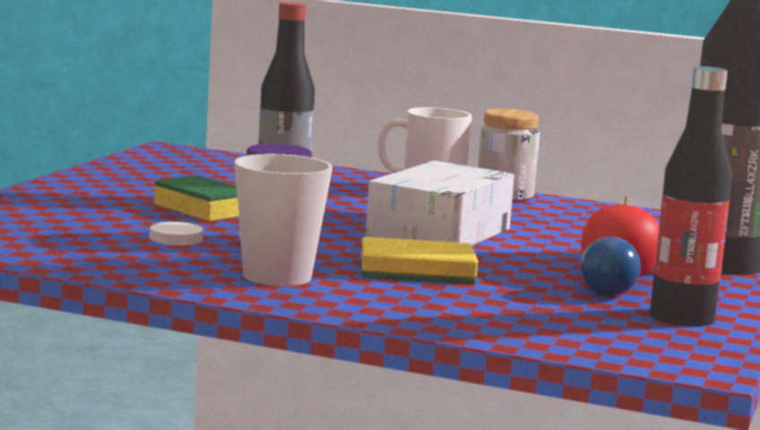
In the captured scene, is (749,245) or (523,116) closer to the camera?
(749,245)

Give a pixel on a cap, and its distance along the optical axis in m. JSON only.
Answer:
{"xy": [176, 233], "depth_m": 1.622}

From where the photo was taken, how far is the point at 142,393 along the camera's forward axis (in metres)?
3.27

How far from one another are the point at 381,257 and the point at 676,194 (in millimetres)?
288

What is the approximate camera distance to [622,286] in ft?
4.98

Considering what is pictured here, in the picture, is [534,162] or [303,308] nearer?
[303,308]

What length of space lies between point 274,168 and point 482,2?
13.018ft

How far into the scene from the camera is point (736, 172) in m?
1.63

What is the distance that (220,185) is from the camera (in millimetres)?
1774

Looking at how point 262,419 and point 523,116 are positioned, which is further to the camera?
point 262,419

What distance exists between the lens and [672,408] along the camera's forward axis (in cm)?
129.7

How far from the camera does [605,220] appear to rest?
157.3cm

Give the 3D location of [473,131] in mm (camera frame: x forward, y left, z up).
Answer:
(2212, -129, 115)

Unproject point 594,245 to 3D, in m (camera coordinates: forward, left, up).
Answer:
(1.525, -0.204, -0.029)

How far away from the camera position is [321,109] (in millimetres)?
2281

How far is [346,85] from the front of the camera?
7.421ft

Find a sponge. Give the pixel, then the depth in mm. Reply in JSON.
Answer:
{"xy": [197, 197], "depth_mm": 1732}

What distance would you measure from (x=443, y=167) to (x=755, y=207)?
347 mm

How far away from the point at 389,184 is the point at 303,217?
212mm
